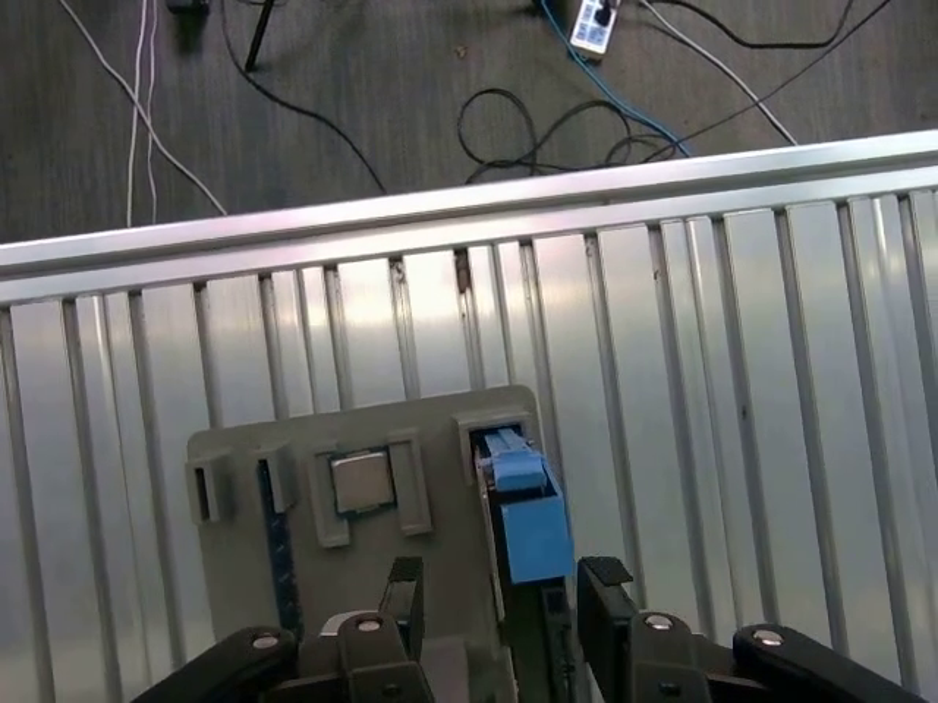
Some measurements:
Question: Looking at the picture, what's the actual width of the chip?
Answer: 3.1 cm

